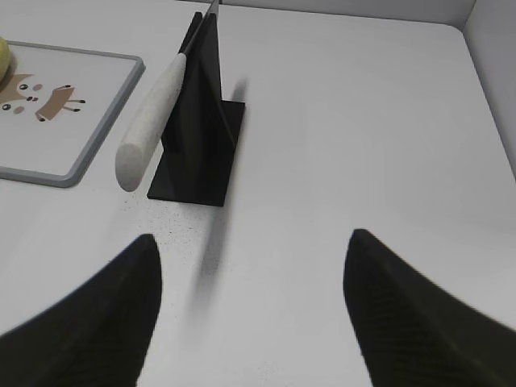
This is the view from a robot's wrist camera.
(1) Suppose I mirror this picture across its horizontal axis. Would the handle then appear on the left or right?
Solution: left
(2) Cropping away the lower part of the picture bit by bit, which of the handle or the blade is the last to remain?
Solution: the blade
(3) Suppose the arm on whichever side of the frame is closer handles the handle. Is that the left-side arm?
Solution: yes
